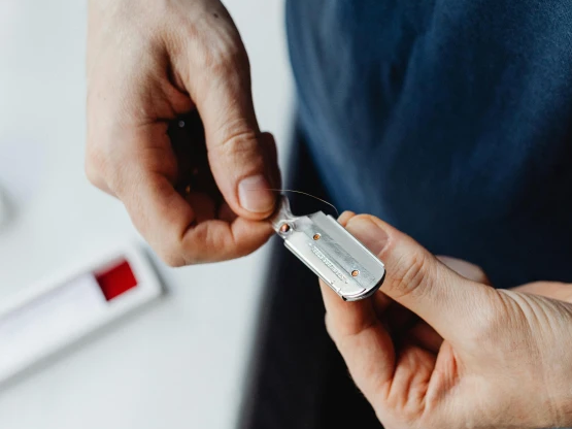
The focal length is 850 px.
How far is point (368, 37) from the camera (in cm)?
39.1
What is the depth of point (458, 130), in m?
0.40
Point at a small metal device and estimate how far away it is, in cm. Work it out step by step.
Position in the image: (330, 252)
Endpoints: (277, 210), (377, 289)
Size in the image = sqrt((377 - 277)^2 + (289 - 210)^2) = 127 px
Actual size: about 4.9 cm
Depth = focal length * actual size / size in the image = 850 * 4.9 / 127 = 32.8 cm
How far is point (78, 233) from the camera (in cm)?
42.7
